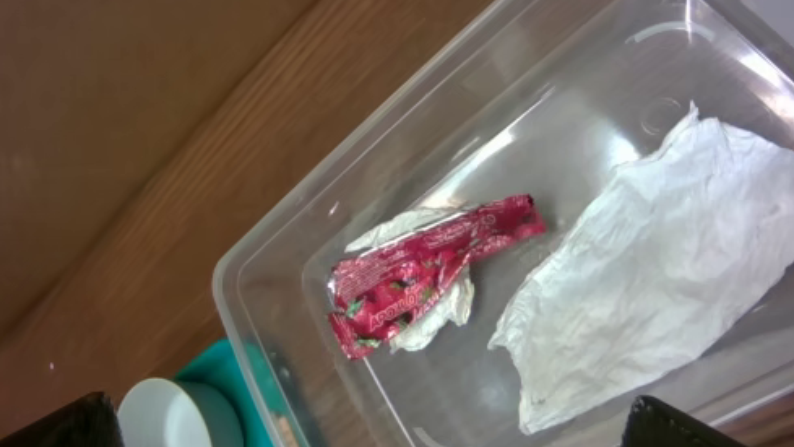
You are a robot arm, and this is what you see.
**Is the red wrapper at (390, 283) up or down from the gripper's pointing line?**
Down.

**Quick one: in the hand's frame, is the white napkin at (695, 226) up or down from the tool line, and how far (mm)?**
37 mm down.

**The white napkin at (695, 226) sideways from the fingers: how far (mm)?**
164 mm to the right.

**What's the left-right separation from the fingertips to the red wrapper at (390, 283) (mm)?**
12 mm to the right.

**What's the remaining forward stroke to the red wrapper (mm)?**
201 mm.

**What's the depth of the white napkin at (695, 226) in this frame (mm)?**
264 mm.

